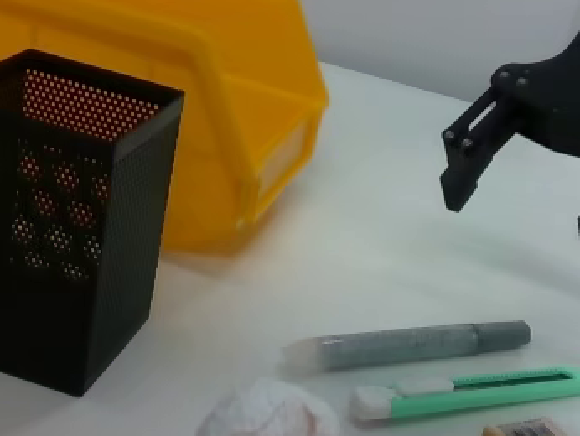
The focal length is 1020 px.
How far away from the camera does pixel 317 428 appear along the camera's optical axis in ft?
1.140

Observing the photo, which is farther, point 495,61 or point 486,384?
point 495,61

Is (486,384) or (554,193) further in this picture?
(554,193)

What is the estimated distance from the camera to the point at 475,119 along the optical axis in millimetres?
477

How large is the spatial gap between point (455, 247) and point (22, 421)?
296 millimetres

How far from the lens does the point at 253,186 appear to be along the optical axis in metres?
0.483

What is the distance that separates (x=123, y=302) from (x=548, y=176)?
407 mm

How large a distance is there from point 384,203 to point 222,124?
0.185 metres

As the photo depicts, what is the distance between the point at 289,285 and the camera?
0.514 metres

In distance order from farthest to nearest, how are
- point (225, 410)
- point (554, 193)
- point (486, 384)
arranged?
1. point (554, 193)
2. point (486, 384)
3. point (225, 410)

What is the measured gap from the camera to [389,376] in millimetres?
456

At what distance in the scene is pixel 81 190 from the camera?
363 mm

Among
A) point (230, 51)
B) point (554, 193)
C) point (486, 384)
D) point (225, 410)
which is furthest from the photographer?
point (554, 193)

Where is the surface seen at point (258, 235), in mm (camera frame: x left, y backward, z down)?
(17, -558, 10)

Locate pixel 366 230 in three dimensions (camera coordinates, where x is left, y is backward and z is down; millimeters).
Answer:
(-44, -590, 7)

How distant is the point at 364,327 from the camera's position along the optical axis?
49.1 centimetres

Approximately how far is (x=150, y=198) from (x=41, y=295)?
2.31 inches

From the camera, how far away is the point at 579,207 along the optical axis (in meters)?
0.689

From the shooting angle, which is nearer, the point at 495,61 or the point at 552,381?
the point at 552,381

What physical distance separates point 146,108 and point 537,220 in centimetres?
32.3

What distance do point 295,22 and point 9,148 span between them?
0.252 m

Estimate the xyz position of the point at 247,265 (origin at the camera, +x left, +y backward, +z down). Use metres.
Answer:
(0.022, -0.523, 0.025)

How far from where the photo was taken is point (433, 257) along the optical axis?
0.575 metres
